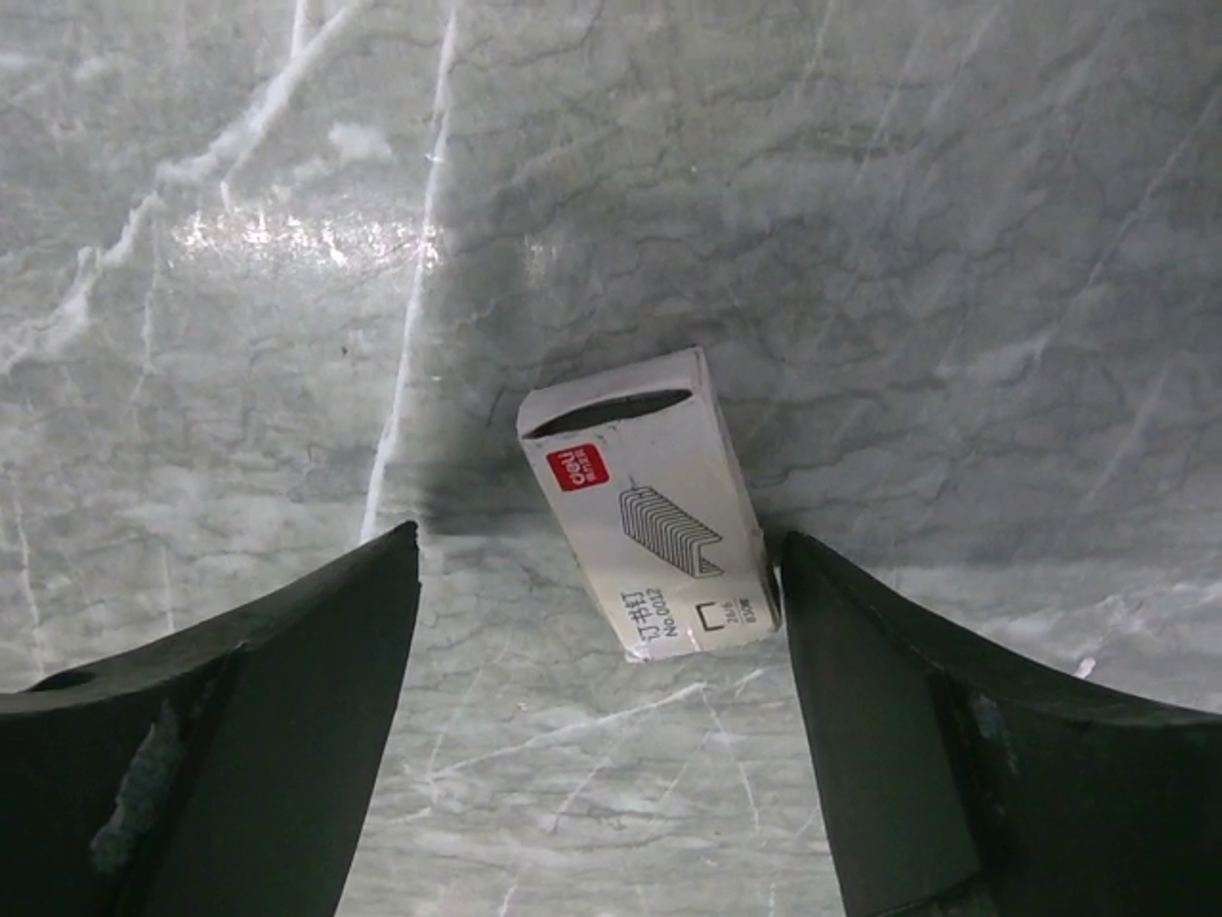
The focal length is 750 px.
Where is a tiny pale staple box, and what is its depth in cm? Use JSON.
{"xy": [631, 453], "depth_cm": 12.0}
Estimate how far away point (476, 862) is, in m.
0.24
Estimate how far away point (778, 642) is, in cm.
16.7
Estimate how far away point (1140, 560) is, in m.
0.14
